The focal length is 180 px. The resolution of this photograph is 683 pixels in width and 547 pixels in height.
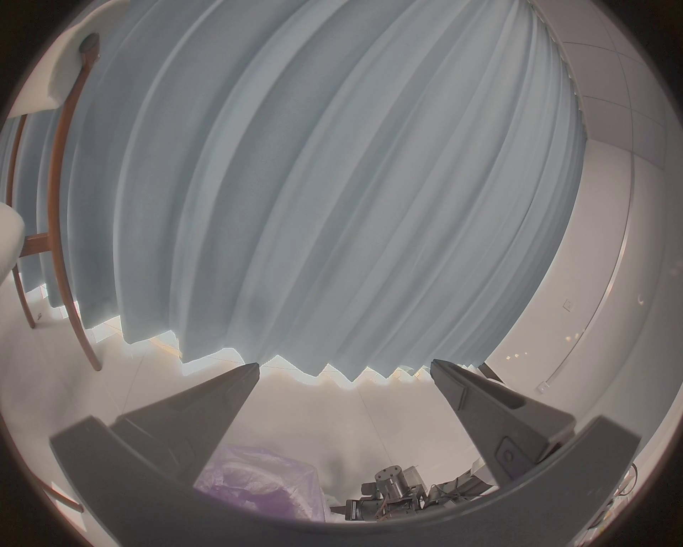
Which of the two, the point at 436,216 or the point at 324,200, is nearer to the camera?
the point at 324,200

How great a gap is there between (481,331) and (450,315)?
44.1 centimetres

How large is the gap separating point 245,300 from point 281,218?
0.236 m

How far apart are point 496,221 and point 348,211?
581 millimetres

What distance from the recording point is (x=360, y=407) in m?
0.613

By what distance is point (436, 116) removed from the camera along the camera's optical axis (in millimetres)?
350

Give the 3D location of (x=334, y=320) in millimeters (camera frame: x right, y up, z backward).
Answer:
(-23, -138, -535)

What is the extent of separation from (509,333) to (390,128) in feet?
5.736

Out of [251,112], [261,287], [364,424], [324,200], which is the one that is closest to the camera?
[251,112]

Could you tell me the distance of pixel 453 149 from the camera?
14.92 inches

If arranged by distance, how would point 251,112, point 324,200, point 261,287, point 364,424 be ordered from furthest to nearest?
1. point 364,424
2. point 261,287
3. point 324,200
4. point 251,112

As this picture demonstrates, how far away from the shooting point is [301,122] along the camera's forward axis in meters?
0.300

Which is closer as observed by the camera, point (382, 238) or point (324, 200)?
point (324, 200)

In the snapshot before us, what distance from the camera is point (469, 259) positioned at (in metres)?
0.610

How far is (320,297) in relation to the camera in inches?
20.41

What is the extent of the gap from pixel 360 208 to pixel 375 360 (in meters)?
0.606

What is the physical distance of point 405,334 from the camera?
2.282 feet

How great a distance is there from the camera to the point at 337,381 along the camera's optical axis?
0.689 meters

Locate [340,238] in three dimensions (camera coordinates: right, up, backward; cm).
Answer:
(-0.6, 8.6, -45.2)

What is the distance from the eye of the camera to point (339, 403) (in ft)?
1.965

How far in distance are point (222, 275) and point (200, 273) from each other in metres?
0.059

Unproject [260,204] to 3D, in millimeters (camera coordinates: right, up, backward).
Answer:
(-175, 147, -362)
